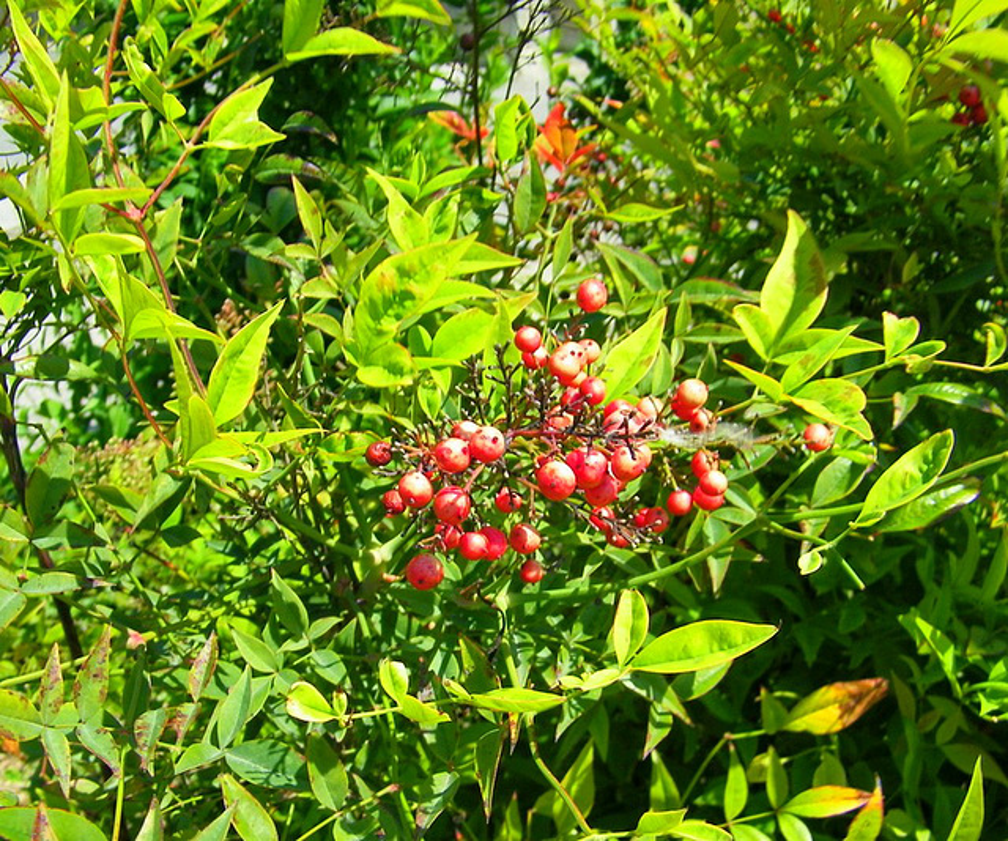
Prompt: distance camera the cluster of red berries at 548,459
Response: about 0.387 m

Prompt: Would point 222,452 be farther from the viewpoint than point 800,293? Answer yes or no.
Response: no

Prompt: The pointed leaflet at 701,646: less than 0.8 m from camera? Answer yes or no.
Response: yes

